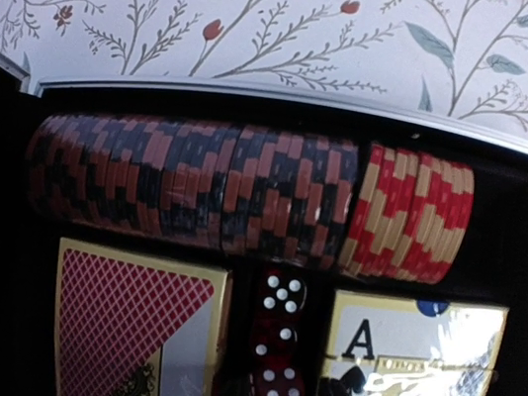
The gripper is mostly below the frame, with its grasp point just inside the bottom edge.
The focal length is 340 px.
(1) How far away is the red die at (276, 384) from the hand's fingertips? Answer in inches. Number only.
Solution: 0.3
